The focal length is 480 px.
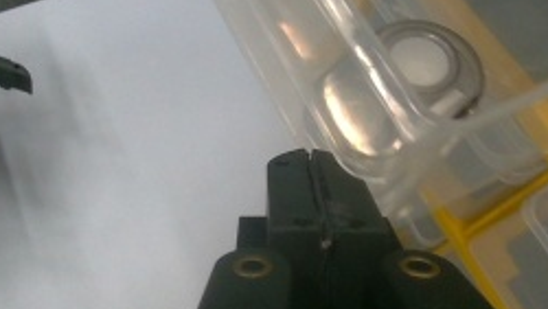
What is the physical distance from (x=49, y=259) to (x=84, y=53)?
18.8 centimetres

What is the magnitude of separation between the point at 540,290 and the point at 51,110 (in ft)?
1.227

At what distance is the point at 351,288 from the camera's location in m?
0.081

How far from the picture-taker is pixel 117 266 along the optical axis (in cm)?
34.7

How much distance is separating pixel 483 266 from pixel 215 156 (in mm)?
222

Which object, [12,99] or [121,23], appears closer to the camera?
[12,99]

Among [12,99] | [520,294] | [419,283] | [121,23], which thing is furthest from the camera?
[121,23]

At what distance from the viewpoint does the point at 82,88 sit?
41.2 centimetres

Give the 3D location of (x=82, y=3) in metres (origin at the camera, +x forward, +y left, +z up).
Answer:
(0.452, 0.184, 0.145)

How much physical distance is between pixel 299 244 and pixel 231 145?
31.8 centimetres

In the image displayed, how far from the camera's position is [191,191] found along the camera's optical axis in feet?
1.234

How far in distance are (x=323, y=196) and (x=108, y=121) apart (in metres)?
0.340

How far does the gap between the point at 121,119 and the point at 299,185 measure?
331 mm

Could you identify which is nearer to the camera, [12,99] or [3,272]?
[3,272]

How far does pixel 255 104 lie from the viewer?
0.414 m

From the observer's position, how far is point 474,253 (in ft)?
0.789

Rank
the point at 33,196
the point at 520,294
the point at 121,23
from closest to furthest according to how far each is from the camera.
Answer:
1. the point at 520,294
2. the point at 33,196
3. the point at 121,23

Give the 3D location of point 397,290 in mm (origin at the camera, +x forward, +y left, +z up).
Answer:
(68, -18, -20)

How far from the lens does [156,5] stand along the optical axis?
1.494 ft

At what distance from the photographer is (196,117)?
1.331 feet

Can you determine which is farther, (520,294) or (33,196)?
(33,196)

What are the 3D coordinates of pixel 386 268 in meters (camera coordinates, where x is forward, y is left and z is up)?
(0.074, -0.017, -0.018)

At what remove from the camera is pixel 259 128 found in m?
0.404
